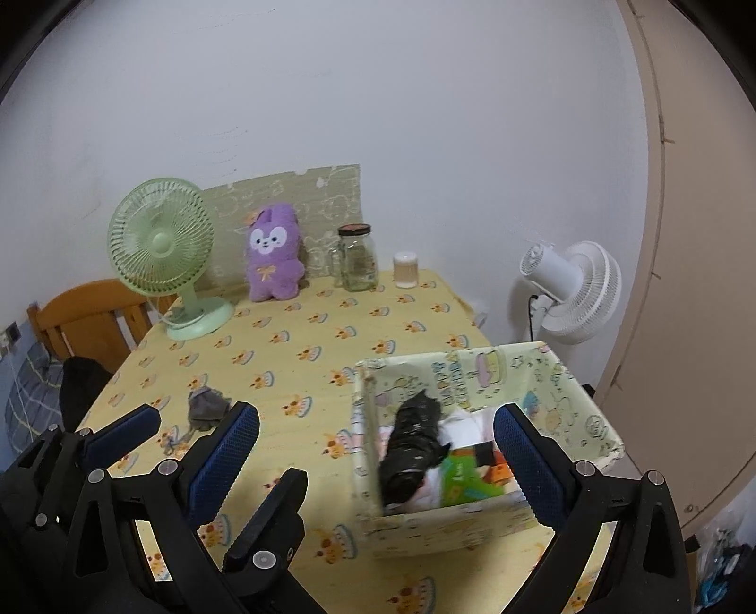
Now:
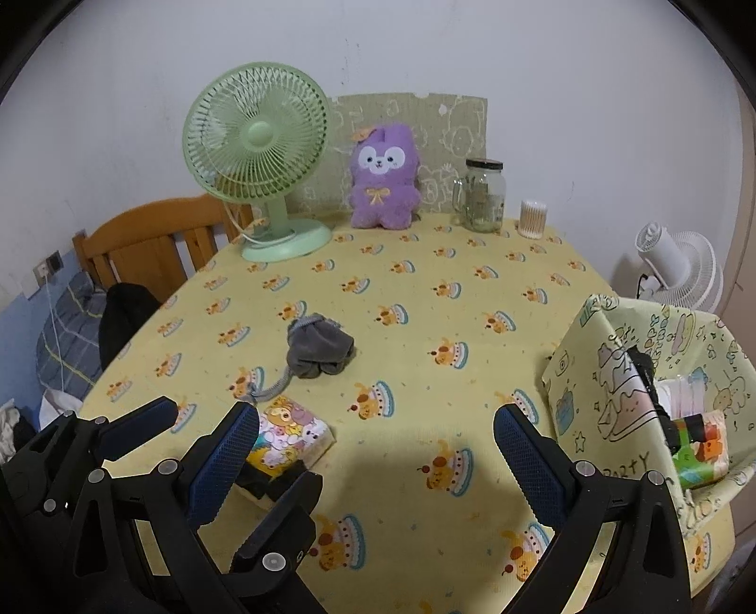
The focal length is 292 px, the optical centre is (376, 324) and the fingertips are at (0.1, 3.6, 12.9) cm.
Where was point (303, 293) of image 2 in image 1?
[206, 367]
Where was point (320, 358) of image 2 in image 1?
[207, 417]
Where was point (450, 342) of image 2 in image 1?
[299, 398]
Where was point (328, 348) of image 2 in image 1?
[211, 410]
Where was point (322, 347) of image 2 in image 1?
[207, 410]
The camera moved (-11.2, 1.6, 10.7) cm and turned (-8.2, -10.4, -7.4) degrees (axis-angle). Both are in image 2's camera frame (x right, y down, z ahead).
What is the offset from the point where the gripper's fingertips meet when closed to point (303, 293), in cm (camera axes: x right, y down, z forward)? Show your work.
Same point in image 1: (206, 367)
Lens distortion: too large to triangulate
Depth ≈ 36.6 cm
Right of the camera ≈ -9.3 cm
Down from the camera ≈ -3.9 cm
From the fingertips = (right, down, depth) - fingertips = (-9.3, -3.9, 36.6) - (0.1, 3.6, 12.9) = (-9.4, -7.5, 23.7) cm
If I closed now, would that point be between the fingertips? no
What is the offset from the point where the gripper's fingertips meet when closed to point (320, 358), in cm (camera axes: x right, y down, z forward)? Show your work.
Same point in image 1: (207, 417)
Lens distortion: too large to triangulate
Depth ≈ 23.5 cm
Right of the camera = (x - centre x) · depth / focal length = (320 - 376) · 23.5 / 292 = -4.5 cm
Down from the camera = (y - centre y) · depth / focal length = (358 - 324) · 23.5 / 292 = 2.7 cm
From the fingertips = (right, down, depth) - fingertips = (-4.5, 2.7, 23.5) - (0.1, 3.6, 12.9) = (-4.6, -0.9, 10.6) cm
If I closed now, would that point be between the fingertips? no
